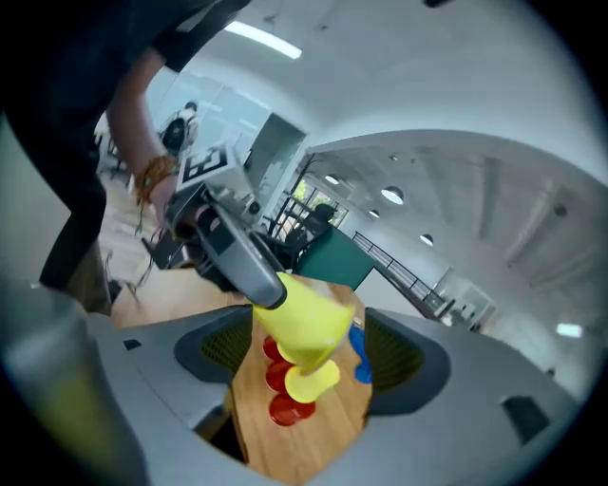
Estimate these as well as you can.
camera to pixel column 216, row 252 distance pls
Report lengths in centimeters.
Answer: From the lens, pixel column 216, row 252 is about 9.8 cm away.
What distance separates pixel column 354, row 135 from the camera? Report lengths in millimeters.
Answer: Along the camera's viewing axis, pixel column 354, row 135 is 1581 mm out.
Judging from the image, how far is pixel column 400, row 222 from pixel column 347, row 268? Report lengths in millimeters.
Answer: The 3D distance between pixel column 400, row 222 and pixel column 347, row 268 comes to 5693 mm.
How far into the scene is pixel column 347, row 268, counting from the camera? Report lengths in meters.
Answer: From the lens, pixel column 347, row 268 is about 1.023 m away.
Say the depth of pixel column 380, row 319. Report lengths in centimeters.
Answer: The distance between the lens and pixel column 380, row 319 is 6.7 cm.
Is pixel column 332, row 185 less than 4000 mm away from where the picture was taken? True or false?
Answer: false
